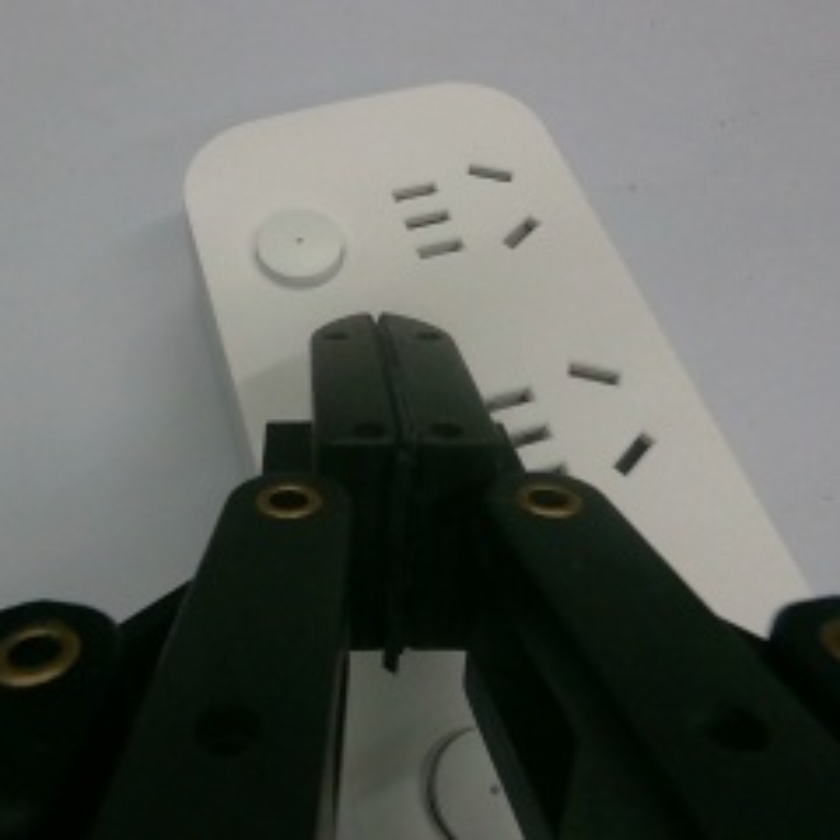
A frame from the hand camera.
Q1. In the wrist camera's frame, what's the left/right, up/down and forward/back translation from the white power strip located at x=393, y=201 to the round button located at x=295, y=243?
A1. Left by 1.6 cm, down by 0.9 cm, back by 0.6 cm.

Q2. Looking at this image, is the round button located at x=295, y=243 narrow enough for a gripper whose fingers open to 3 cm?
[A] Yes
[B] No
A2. [A] Yes

